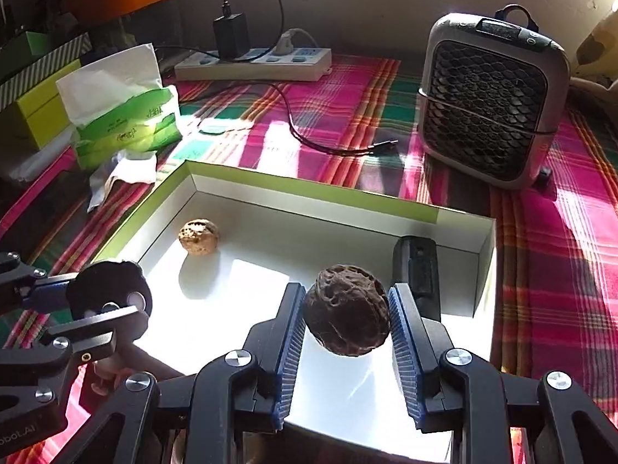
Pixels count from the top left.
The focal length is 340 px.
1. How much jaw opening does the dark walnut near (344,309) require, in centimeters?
3.0 cm
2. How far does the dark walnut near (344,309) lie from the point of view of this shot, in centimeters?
10.1 cm
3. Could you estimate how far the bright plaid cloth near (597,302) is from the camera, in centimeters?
18.5 cm
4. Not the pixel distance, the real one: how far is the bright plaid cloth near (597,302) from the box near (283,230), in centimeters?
23.8 cm
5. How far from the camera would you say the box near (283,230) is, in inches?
9.5 in
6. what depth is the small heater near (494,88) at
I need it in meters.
0.218 m
